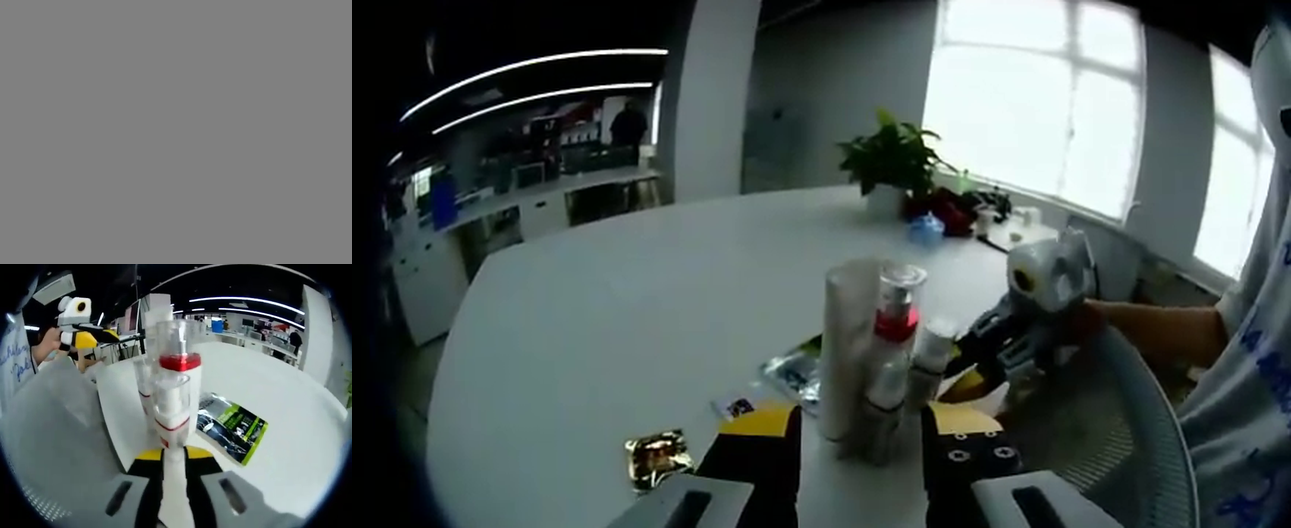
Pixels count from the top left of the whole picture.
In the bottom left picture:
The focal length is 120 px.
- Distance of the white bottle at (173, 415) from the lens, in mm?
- 85 millimeters.
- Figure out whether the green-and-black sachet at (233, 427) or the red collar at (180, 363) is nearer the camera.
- The red collar.
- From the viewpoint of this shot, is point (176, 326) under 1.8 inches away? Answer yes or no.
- No.
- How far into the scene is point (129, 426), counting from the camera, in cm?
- 20.2 centimeters.
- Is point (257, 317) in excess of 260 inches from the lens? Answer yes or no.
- No.
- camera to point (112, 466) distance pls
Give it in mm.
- 133 millimeters.
